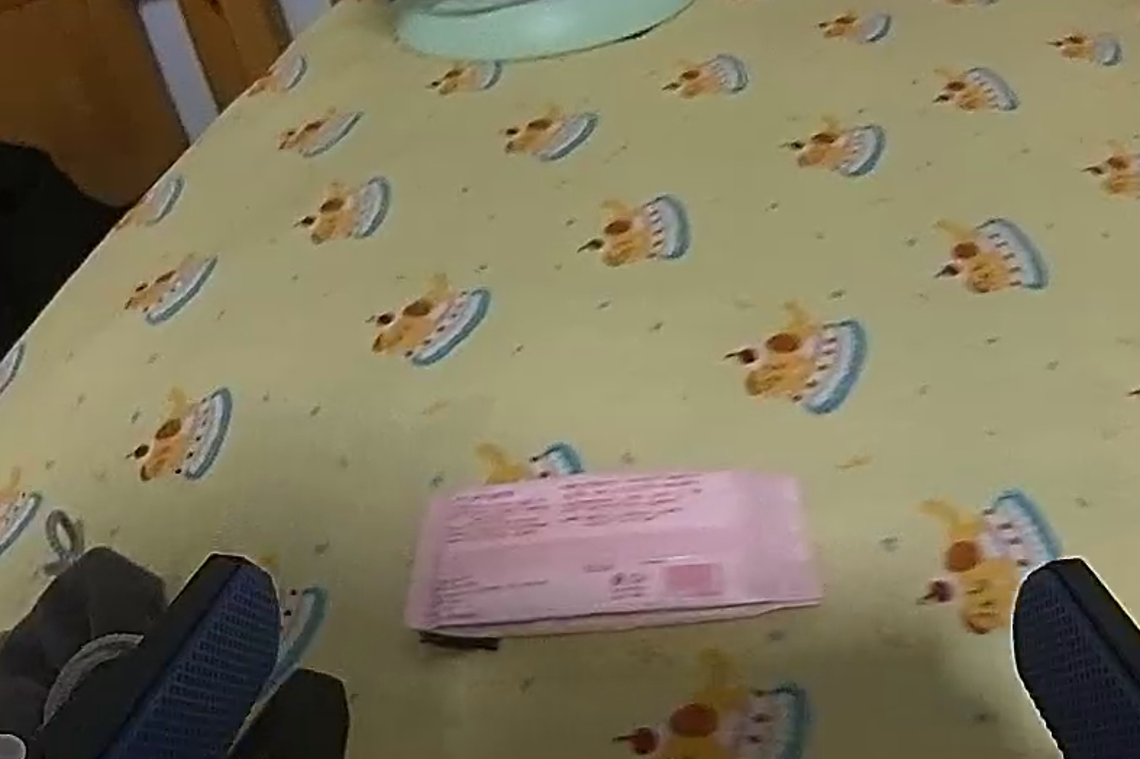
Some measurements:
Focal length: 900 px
pink pack pixel: x=617, y=571
the tabletop seen at x=940, y=123 z-depth: 34cm
